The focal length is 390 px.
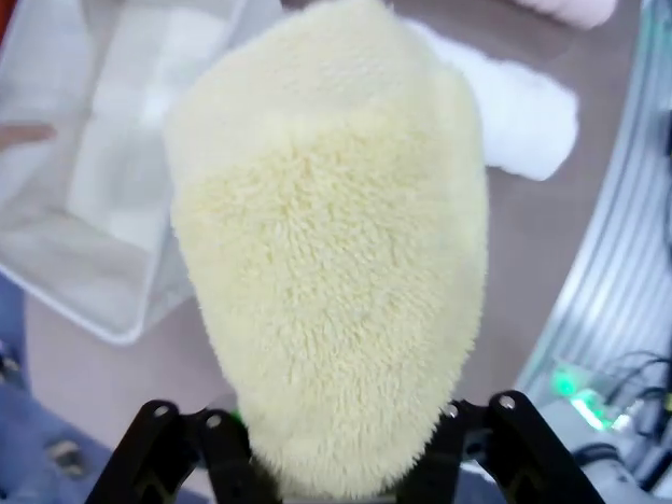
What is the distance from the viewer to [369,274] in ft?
0.264

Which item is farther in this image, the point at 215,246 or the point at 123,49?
the point at 123,49

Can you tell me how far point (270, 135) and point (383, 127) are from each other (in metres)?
0.023

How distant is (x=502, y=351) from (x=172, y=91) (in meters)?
0.416

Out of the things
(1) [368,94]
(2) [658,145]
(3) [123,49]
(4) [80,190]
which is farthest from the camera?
(2) [658,145]

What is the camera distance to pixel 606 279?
1.557 feet

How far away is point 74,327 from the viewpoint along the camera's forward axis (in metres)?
0.410

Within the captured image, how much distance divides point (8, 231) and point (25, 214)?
0.033 meters

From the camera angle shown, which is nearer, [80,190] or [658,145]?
[80,190]

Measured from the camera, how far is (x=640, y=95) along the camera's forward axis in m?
0.419

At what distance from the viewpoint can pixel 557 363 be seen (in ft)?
1.655

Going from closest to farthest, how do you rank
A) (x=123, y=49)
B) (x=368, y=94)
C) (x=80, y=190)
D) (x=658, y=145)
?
1. (x=368, y=94)
2. (x=123, y=49)
3. (x=80, y=190)
4. (x=658, y=145)

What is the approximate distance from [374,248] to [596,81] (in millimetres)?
370

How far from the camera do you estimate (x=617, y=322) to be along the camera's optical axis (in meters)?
0.483

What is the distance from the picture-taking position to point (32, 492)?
92.8cm

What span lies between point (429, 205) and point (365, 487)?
0.231ft

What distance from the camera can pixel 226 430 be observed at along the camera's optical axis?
0.322ft

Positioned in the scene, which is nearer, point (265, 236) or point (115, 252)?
point (265, 236)

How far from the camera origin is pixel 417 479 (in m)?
0.082

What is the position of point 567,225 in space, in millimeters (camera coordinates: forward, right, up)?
(329, 221, 26)

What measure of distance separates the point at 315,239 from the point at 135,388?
45.0 centimetres

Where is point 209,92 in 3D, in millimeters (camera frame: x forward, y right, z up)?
(84, -30, 38)

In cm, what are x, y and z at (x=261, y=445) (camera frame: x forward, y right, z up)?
(9.2, -1.9, -5.0)
